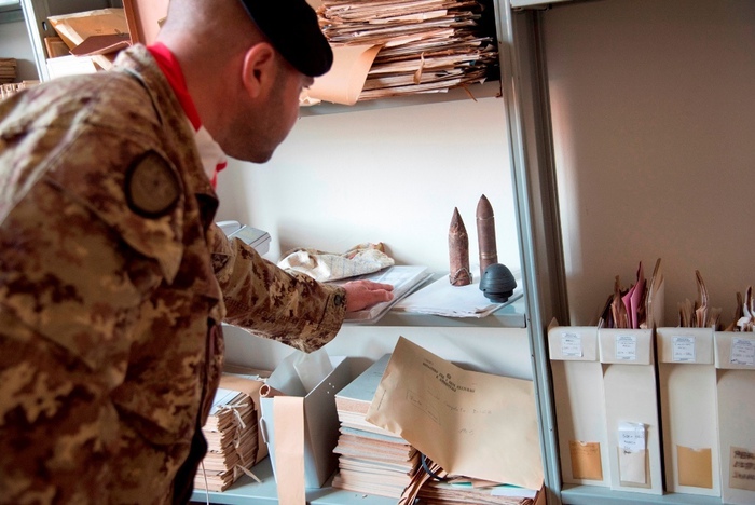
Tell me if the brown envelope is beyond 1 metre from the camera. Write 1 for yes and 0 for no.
1
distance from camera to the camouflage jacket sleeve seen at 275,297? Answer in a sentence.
It's about 2.06 metres away.
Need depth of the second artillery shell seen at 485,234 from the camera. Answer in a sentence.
The second artillery shell seen at 485,234 sits about 2.28 metres away.
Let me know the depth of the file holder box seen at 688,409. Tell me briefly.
About 2.11 metres.
